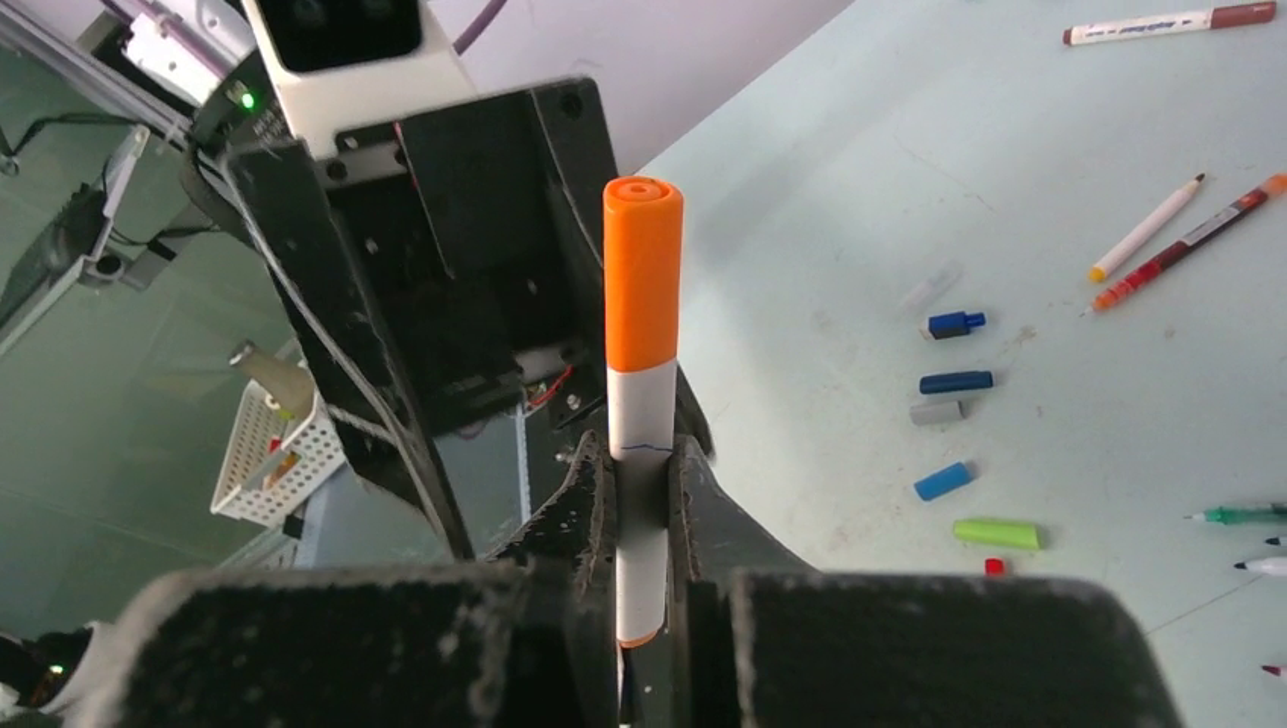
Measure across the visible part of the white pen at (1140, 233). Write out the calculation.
Real size ≈ 8.8 cm
Opposite edges: (1090, 280), (1204, 176)
Size in the image = sqrt((1204 - 1090)^2 + (280 - 176)^2) = 154 px
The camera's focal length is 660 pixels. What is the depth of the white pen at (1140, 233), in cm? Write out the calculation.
Distance = focal length * real size / size in the image = 660 * 8.8 / 154 = 37.7 cm
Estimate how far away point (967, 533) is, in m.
0.356
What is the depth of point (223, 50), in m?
0.379
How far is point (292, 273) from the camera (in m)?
0.165
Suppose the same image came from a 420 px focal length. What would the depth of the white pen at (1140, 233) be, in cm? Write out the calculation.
Distance = focal length * real size / size in the image = 420 * 8.8 / 154 = 24.0 cm
